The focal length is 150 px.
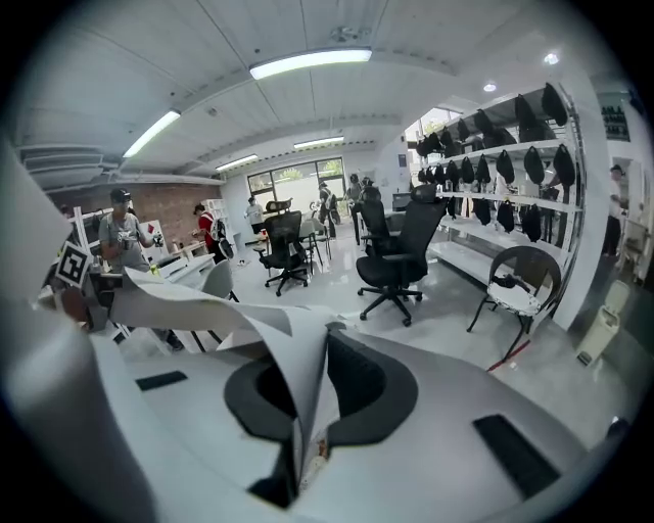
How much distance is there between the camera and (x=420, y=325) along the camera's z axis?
3.717 feet

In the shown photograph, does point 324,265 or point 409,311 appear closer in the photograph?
point 409,311

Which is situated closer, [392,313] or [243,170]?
[392,313]

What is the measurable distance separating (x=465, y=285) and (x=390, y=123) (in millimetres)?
3532

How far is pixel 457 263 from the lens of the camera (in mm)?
1540

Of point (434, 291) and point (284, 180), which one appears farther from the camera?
point (284, 180)

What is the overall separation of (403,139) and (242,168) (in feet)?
17.129

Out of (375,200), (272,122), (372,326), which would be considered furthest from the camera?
(272,122)

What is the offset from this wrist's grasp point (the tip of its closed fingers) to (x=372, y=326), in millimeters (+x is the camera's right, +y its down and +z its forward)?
(411, 562, 1138)

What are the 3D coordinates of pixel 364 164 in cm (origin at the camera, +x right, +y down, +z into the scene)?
(116.5, -278.5, 423.4)

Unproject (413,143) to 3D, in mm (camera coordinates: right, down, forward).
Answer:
(2881, -3723, 4015)

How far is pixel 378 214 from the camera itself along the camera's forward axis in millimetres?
1409

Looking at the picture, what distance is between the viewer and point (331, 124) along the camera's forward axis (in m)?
2.575

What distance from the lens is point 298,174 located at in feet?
14.347

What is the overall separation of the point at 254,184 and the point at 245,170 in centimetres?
58.2

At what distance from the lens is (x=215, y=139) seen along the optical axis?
2.303 meters

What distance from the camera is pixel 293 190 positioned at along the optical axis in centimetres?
455.3

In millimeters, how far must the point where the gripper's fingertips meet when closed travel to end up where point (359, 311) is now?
1479

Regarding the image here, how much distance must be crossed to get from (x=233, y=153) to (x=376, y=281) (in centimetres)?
441.5

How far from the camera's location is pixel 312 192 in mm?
4583

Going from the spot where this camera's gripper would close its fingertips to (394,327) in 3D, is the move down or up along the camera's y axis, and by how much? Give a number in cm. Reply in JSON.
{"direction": "down", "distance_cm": 55.8}

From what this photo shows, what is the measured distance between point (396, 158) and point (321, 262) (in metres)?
4.165

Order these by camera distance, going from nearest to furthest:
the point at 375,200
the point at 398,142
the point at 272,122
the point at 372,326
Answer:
1. the point at 372,326
2. the point at 375,200
3. the point at 272,122
4. the point at 398,142

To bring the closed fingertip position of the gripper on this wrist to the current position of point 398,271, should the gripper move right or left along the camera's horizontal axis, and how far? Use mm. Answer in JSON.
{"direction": "right", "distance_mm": 572}

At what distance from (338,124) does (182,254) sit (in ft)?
11.874

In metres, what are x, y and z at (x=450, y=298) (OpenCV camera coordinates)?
(1.285, 0.444, 1.314)

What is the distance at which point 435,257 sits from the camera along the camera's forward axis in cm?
218.6
